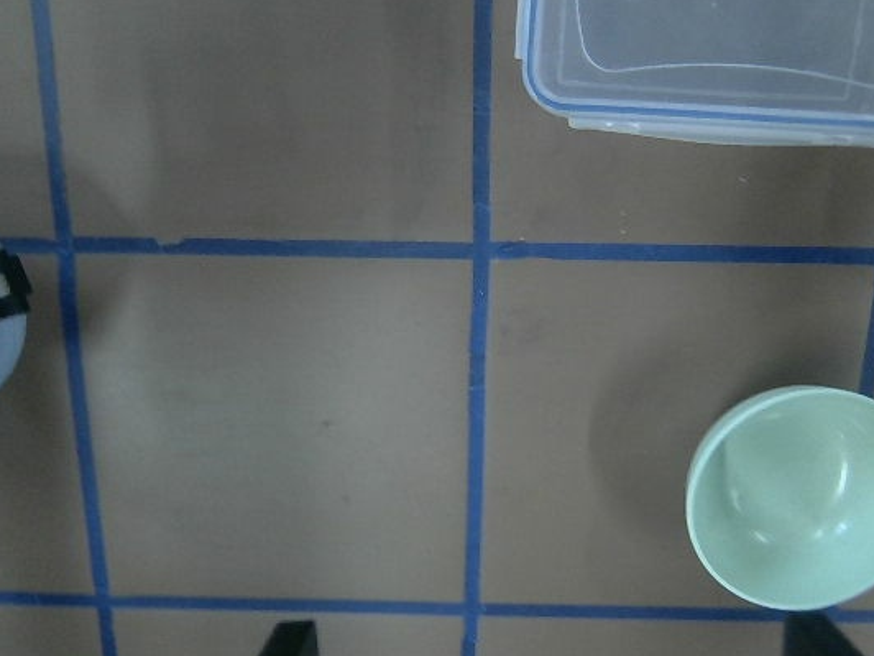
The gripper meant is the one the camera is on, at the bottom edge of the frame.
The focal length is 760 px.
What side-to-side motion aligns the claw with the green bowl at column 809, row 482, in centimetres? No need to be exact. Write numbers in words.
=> right by nineteen centimetres
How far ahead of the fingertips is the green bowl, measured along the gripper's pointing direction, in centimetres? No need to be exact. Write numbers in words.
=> thirty-one centimetres
